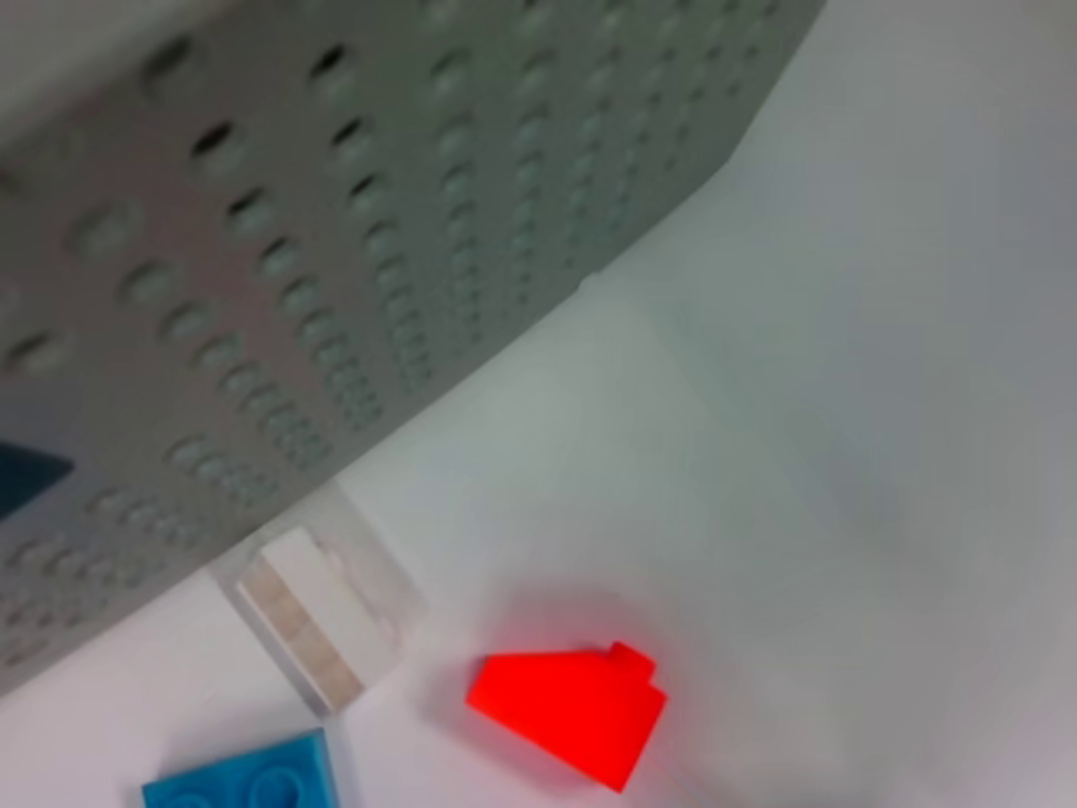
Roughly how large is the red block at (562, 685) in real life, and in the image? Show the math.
Real span: about 2.8 cm
Endpoints: (504, 654), (649, 733)
Span in pixels = sqrt((649 - 504)^2 + (733 - 654)^2) = 165 px
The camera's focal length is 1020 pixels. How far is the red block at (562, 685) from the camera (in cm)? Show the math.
Distance from the camera = focal length * real span / span in pixels = 1020 * 2.8 / 165 = 17.3 cm
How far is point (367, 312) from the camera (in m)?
0.12
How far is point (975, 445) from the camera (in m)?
0.20
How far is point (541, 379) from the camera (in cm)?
20.4
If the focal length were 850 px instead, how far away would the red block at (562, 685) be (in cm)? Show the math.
Distance from the camera = focal length * real span / span in pixels = 850 * 2.8 / 165 = 14.4 cm
